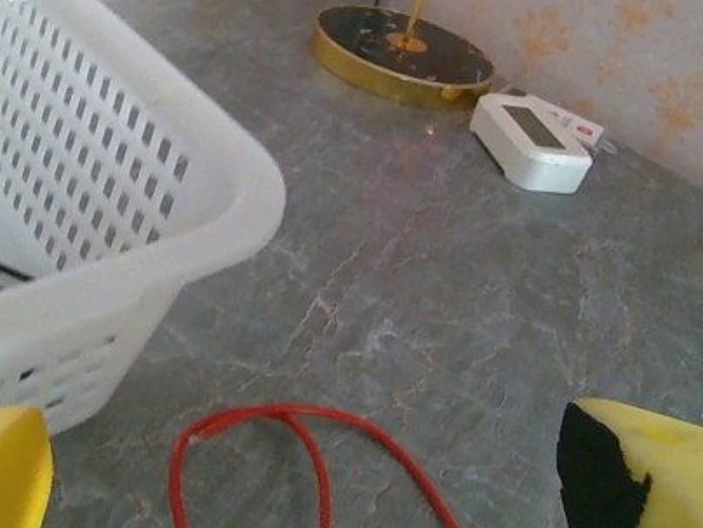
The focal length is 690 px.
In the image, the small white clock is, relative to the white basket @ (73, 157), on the right.
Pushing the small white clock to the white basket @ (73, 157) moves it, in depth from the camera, closer
